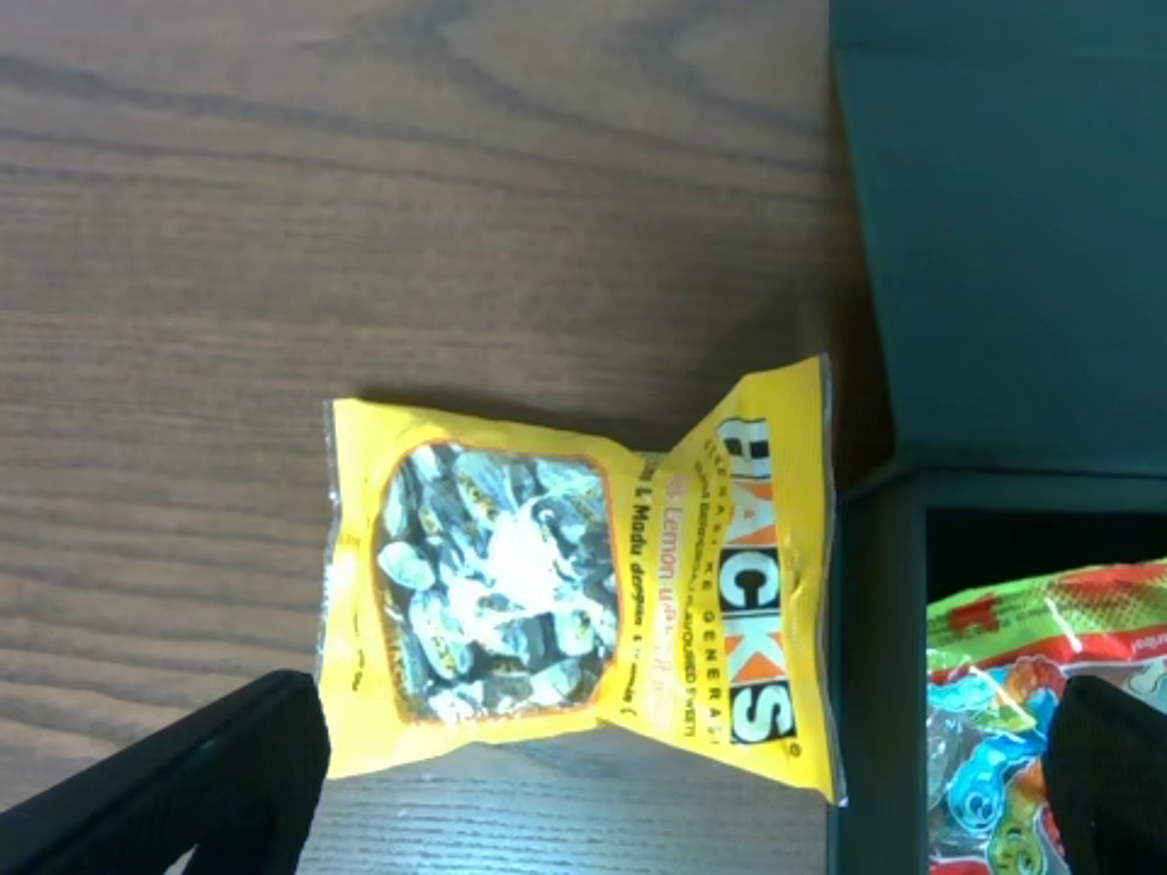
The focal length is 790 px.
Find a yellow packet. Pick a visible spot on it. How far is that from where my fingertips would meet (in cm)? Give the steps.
Where the fingertips would meet: pixel (673, 718), depth ~ 9.5 cm
Yellow packet: pixel (579, 582), depth ~ 22.0 cm
Ahead = object depth - fingertip depth = 22.0 - 9.5 = 12.5 cm
Right of the fingertips ~ -2.7 cm
Down from the fingertips ~ 0.6 cm
Straight-line distance = sqrt(ahead**2 + right**2 + down**2) = sqrt(12.5**2 + (-2.7)**2 + 0.6**2) = 12.8 cm
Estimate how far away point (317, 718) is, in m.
0.096
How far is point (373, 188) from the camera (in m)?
0.277
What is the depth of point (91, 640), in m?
0.250
